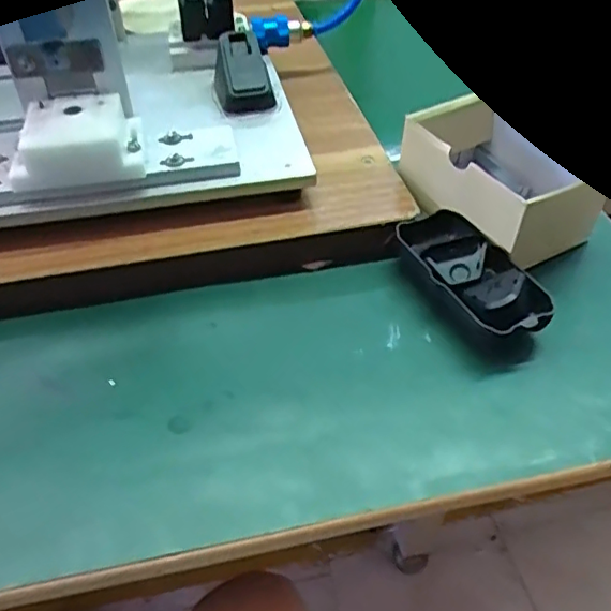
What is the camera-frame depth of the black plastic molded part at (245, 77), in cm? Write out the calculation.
Edges: (228, 32), (250, 112)
Actual span parallel to the image plane ≈ 6.6 cm
Span in pixels = √((250 - 228)² + (112 - 32)²) = 83 px
Focal length ≈ 630 px
Depth = focal length × actual span / span in pixels = 630 × 6.6 / 83 = 50.1 cm
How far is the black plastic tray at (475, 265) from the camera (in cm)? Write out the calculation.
Edges: (412, 220), (535, 332)
Actual span parallel to the image plane ≈ 10.6 cm
Span in pixels = √((535 - 412)² + (332 - 220)²) = 166 px
Depth = focal length × actual span / span in pixels = 630 × 10.6 / 166 = 40.2 cm
